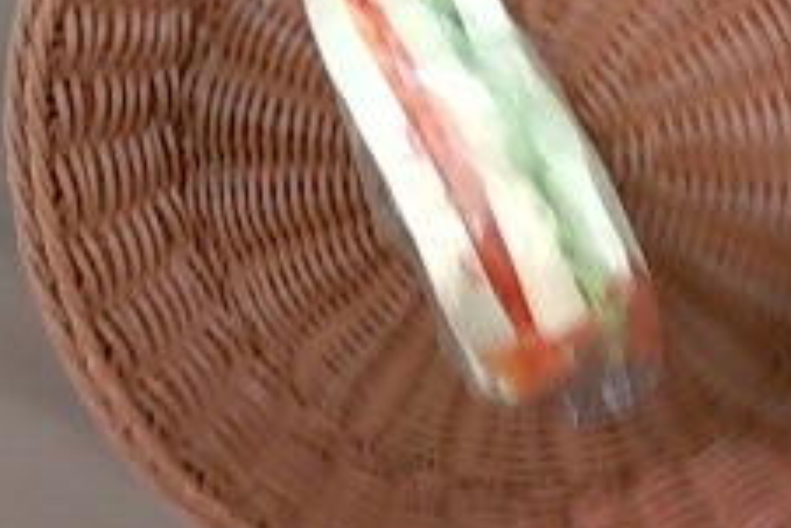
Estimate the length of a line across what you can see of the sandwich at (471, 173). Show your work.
True span ≈ 5.1 cm
Edges: (391, 213), (576, 122)
Apparent span = √((576 − 391)² + (213 − 122)²) = 206 px
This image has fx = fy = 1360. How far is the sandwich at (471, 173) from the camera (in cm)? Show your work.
Distance = focal length × true span ÷ apparent span = 1360 × 5.1 ÷ 206 = 33.7 cm
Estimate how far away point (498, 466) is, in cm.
44.6
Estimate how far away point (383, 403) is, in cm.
44.5
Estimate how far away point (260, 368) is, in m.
0.448
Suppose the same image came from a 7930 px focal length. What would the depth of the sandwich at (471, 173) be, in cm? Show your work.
Distance = focal length × true span ÷ apparent span = 7930 × 5.1 ÷ 206 = 196.3 cm
